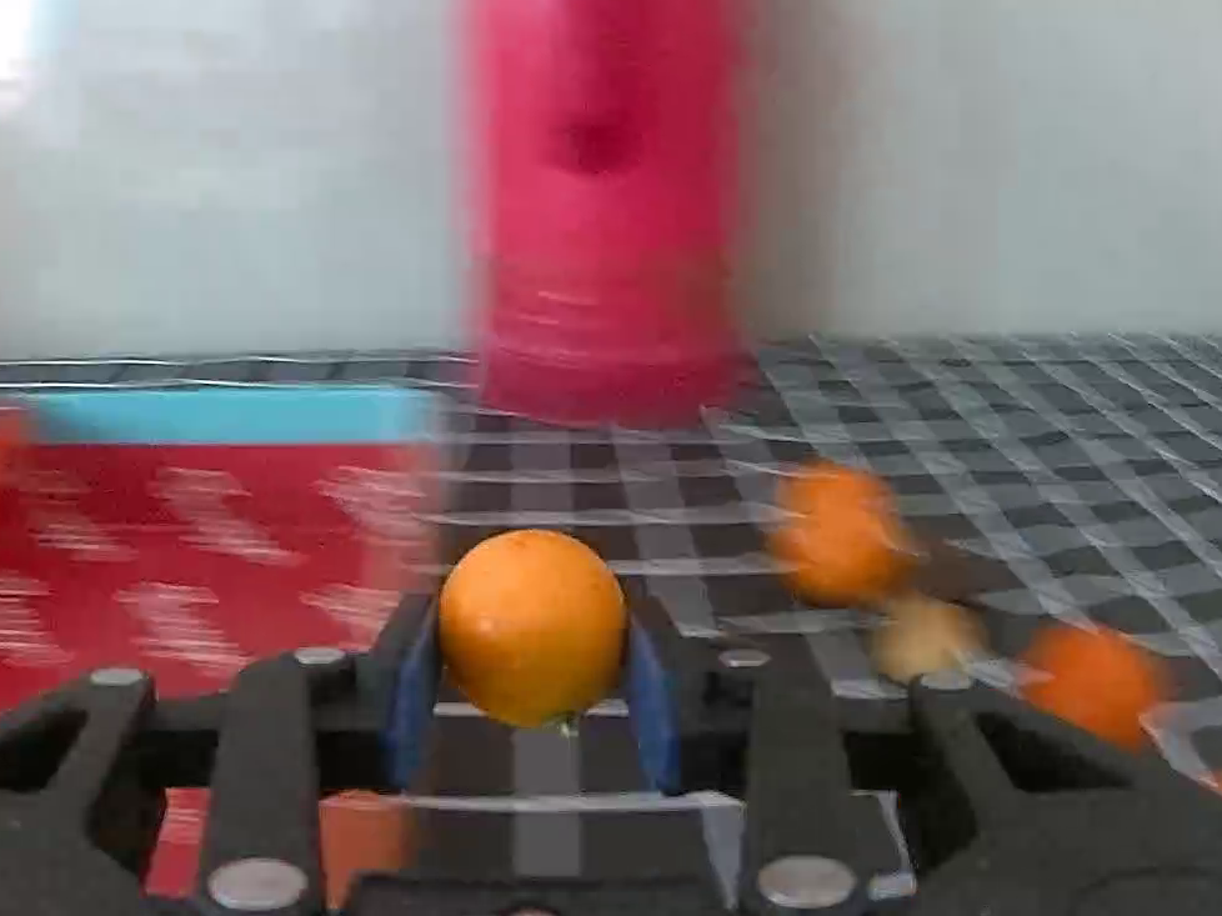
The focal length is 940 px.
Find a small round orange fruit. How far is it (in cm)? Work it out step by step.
Pixel: (534, 617)
Edge pixels: (532, 530), (532, 726)
Size in the image = 726 - 530 = 196 px
True size ≈ 2.8 cm
Depth = focal length * true size / size in the image = 940 * 2.8 / 196 = 13.4 cm
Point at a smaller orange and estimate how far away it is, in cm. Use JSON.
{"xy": [1103, 680], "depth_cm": 20.3}
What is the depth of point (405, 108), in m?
0.54
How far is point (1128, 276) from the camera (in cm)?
58.2
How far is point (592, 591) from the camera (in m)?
0.13
